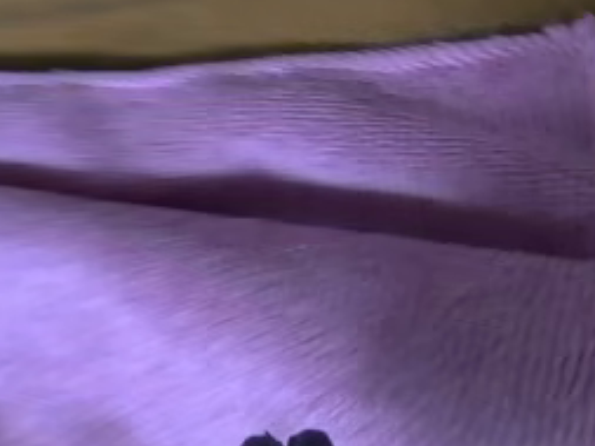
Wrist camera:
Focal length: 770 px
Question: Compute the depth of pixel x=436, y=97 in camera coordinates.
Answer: 141 mm.

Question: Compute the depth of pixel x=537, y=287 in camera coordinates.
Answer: 132 mm.

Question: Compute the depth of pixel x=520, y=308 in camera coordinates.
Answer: 131 mm.

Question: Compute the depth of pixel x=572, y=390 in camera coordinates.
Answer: 127 mm.

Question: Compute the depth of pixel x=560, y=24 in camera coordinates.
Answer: 135 mm.

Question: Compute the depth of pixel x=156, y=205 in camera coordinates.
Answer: 163 mm.

